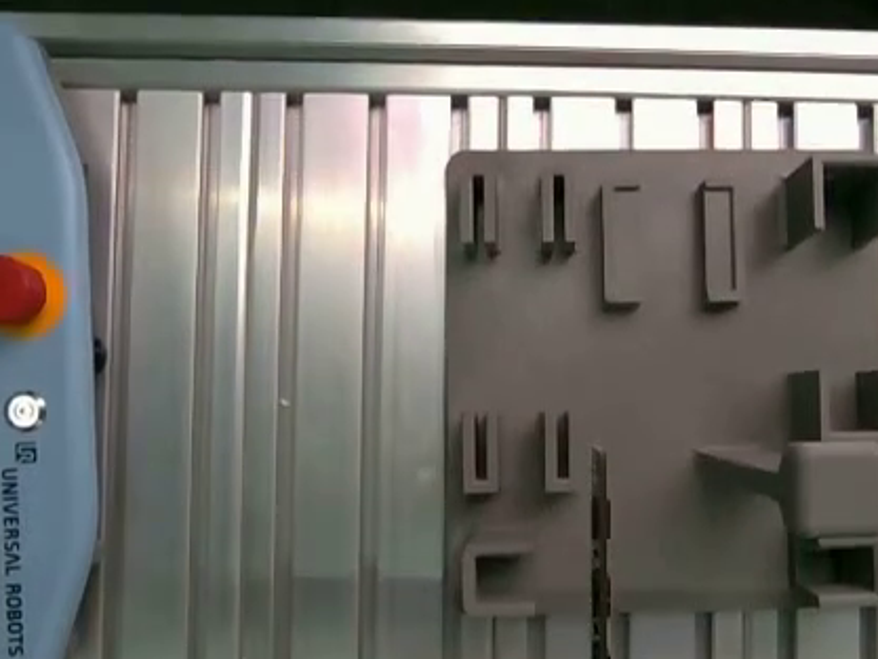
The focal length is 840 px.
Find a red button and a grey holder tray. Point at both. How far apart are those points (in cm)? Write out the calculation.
Red button: at (1, 287), depth ≈ 33.2 cm
Grey holder tray: at (666, 308), depth ≈ 39.1 cm
Gap across the image ≈ 27.5 cm
Depth gap = 39.1 − 33.2 = 5.9 cm
Total distance = √(gap across the image² + depth gap²) = √(27.5² + 5.9²) = 28.1 cm
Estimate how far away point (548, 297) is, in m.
0.391
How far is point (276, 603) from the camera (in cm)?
38.8
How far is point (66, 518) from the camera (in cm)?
34.9
